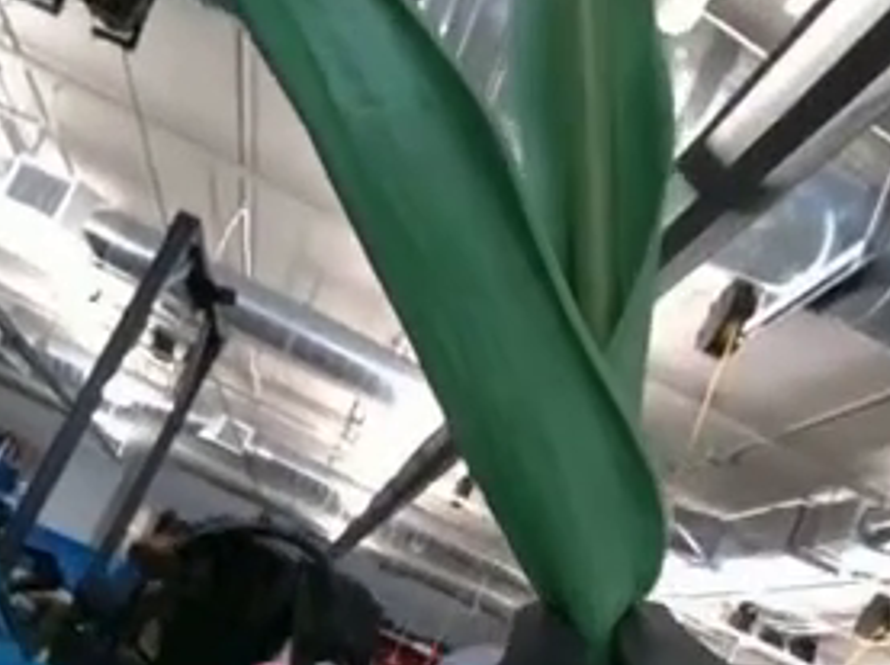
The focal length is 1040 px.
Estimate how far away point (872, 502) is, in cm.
478.8
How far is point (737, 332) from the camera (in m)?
3.561
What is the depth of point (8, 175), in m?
5.213
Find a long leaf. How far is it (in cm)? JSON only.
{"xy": [387, 104], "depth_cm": 9.8}
